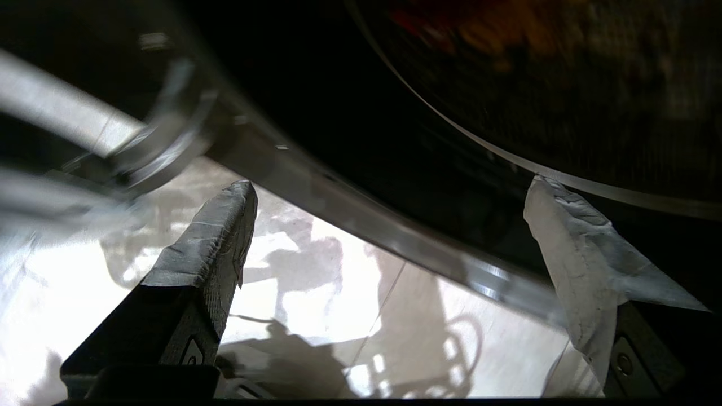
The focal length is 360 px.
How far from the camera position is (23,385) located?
2.335 ft

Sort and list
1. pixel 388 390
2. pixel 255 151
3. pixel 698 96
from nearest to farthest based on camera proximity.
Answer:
pixel 255 151 → pixel 698 96 → pixel 388 390

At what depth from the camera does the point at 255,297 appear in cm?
71.2

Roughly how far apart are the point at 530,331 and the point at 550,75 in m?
0.471

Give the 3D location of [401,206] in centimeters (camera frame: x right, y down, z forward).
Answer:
(3.2, 0.2, 30.7)

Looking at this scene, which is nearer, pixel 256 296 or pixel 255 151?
pixel 255 151

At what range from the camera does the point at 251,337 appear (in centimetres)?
70.5

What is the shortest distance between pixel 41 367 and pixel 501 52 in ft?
3.274

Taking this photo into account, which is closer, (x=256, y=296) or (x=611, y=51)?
(x=611, y=51)

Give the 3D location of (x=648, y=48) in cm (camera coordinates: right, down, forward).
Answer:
(35.3, -19.1, 44.5)

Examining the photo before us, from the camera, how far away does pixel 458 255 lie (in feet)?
1.304

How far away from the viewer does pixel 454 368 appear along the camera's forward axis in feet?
2.246

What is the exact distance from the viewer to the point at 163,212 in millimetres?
736

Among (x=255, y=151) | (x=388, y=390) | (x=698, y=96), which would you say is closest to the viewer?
(x=255, y=151)

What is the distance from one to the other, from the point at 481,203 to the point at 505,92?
0.193 metres

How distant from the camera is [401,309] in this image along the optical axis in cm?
69.9

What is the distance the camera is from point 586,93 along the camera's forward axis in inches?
17.74

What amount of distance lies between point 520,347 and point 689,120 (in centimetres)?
46.5

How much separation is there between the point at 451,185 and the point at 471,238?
51 mm

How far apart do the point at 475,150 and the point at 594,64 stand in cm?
25.3

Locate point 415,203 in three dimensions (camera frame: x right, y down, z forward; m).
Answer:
(0.046, 0.000, 0.314)

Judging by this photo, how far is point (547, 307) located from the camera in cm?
38.6

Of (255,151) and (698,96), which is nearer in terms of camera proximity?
(255,151)
